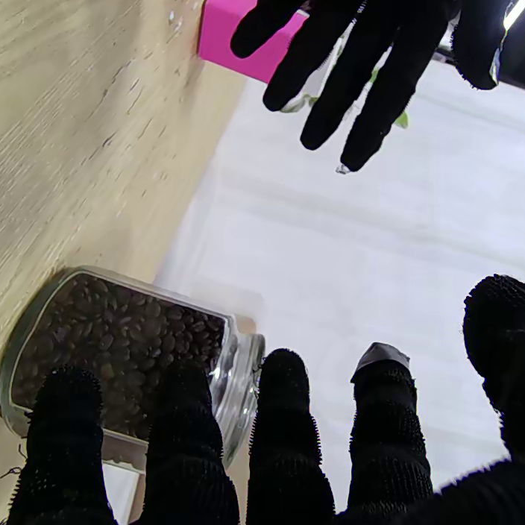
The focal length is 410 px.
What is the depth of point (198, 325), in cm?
27.0
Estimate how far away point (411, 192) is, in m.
0.865
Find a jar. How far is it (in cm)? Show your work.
Location: (104, 324)
Opposite edges: (105, 461), (158, 288)
Span in pixels = √((158 - 105)² + (461 - 288)²) = 181 px
Actual span ≈ 11.1 cm
Depth = focal length × actual span / span in pixels = 410 × 11.1 / 181 = 25.1 cm
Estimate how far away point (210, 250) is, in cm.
71.9
